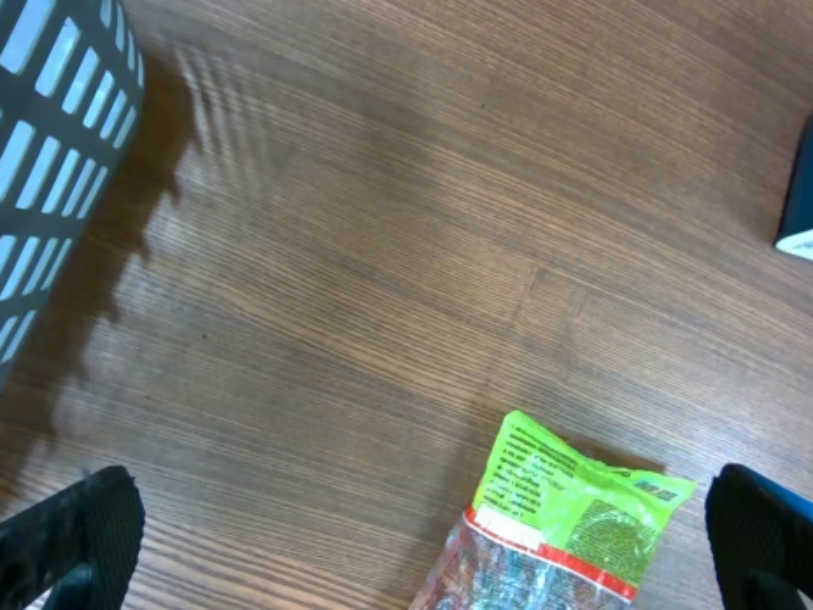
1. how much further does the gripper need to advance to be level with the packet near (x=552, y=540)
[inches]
Something like 6.6 in.
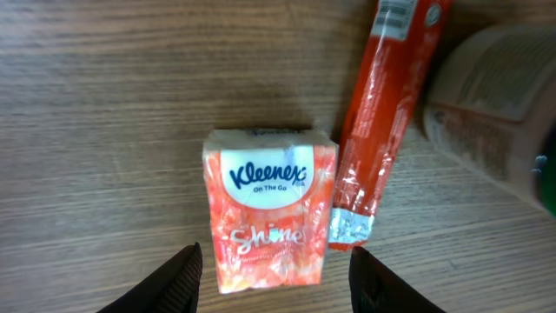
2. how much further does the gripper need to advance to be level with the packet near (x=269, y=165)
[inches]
Something like 0.8 in.
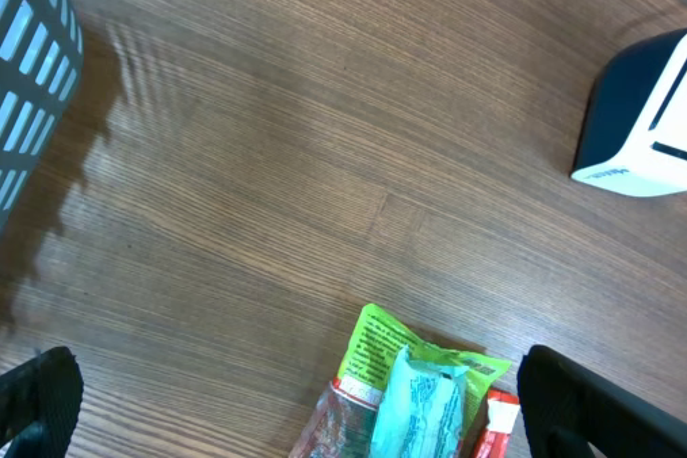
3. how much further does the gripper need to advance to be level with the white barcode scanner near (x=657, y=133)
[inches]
Something like 9.7 in.
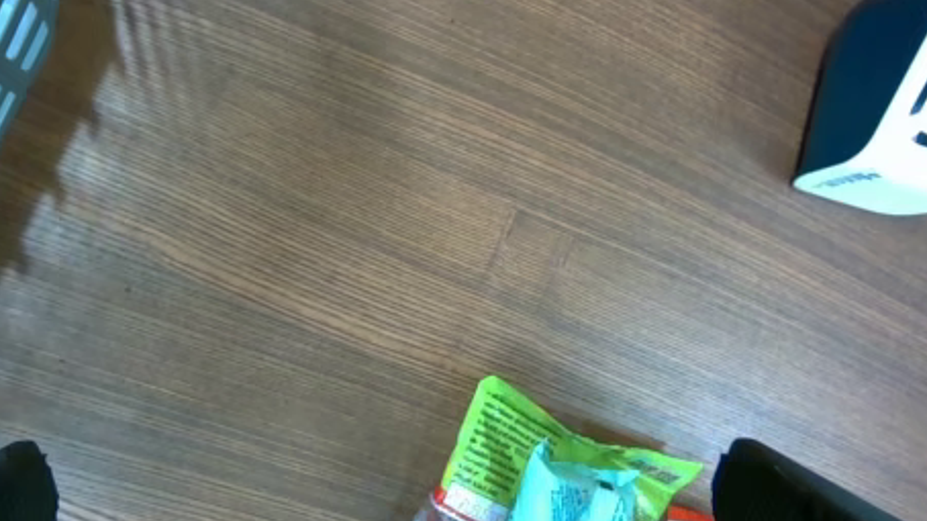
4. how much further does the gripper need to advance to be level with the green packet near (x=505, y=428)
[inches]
Something like 7.5 in.
